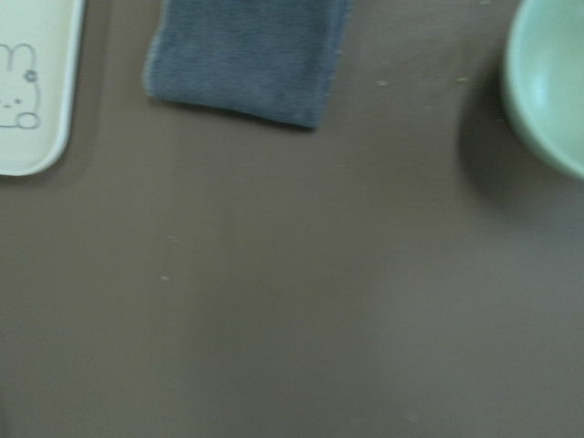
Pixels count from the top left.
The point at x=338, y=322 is 0.000 meters above the table.
